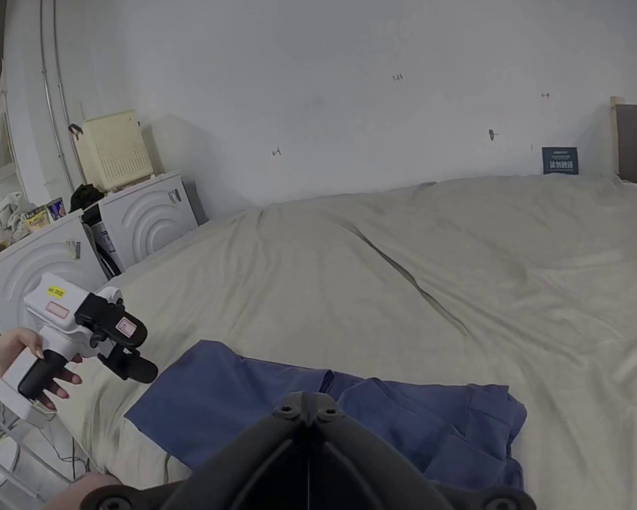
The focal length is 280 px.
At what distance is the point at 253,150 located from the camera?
1.354 meters

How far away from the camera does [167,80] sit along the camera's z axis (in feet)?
4.355

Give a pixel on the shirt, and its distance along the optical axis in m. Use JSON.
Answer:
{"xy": [422, 424], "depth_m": 0.182}

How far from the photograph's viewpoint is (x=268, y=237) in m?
0.830

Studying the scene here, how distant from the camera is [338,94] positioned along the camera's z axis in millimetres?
1088

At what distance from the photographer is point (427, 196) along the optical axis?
84.3cm

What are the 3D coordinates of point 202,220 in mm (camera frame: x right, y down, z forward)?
(-754, -232, 1709)

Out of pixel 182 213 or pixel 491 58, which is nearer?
pixel 491 58

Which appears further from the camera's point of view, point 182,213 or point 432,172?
point 182,213

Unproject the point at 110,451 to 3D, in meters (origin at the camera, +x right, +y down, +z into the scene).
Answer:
(-0.279, 0.261, 0.240)

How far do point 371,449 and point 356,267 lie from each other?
18.07 inches

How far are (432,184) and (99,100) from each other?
247.6 cm

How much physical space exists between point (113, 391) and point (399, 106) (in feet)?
4.158

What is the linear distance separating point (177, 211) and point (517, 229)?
1.534m

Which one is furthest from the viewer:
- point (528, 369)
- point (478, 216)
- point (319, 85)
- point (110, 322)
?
point (319, 85)

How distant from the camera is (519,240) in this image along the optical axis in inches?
17.66

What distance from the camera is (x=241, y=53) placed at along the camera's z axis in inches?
44.39

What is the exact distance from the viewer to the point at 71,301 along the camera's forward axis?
26.0 cm
